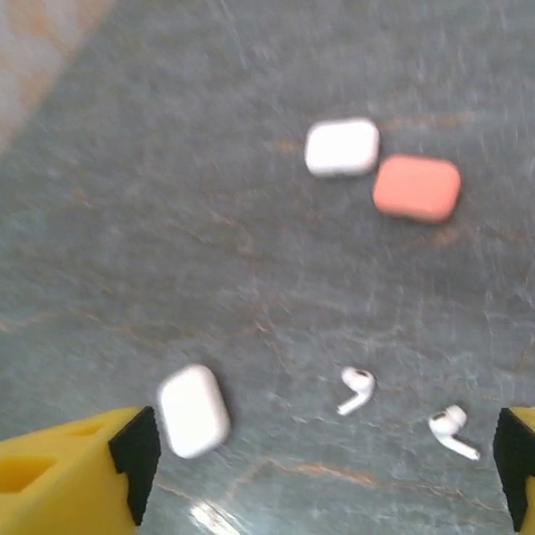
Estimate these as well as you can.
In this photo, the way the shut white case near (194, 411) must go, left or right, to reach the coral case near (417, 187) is right.
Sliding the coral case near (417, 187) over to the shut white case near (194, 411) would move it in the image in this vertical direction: down.
